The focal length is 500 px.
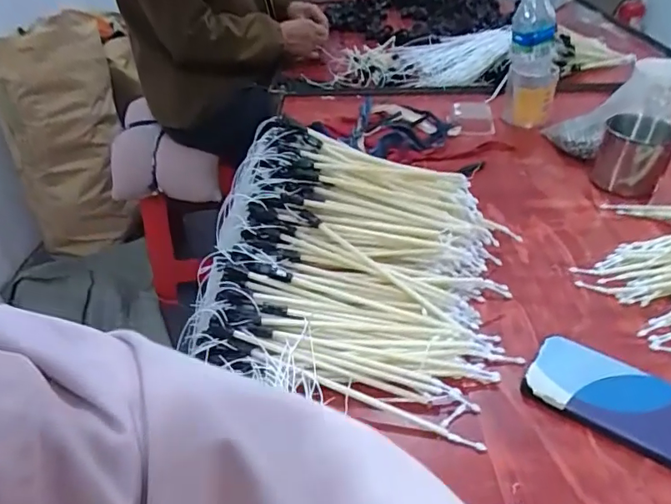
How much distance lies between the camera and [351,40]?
149.8cm

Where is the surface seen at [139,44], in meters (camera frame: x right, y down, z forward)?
(-0.400, -0.423, 1.017)

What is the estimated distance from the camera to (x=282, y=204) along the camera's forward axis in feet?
1.672

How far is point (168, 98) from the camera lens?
1.104 m

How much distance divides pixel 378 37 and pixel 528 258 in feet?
3.516

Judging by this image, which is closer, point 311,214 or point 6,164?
point 311,214

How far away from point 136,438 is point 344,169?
1.314 ft

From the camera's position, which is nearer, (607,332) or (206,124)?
(607,332)

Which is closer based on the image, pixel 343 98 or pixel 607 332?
pixel 607 332

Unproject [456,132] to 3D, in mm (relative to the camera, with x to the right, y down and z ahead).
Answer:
(211, -209, 865)

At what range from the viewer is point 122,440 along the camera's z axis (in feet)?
0.542

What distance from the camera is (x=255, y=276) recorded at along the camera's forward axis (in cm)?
47.4

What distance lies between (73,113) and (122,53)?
1.289 feet

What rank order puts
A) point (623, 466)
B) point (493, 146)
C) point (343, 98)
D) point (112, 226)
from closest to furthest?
point (623, 466)
point (493, 146)
point (343, 98)
point (112, 226)

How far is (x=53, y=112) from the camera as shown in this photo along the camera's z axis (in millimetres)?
1554

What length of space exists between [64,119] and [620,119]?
60.05 inches

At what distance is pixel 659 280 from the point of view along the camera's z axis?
0.527m

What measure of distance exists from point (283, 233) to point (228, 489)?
1.142 feet

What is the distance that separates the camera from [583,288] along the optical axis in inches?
21.43

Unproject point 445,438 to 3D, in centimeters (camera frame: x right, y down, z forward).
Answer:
(9.0, 15.2, 40.4)

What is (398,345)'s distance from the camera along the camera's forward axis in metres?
0.450

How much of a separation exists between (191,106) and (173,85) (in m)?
0.057

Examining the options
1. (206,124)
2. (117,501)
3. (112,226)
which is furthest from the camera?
(112,226)
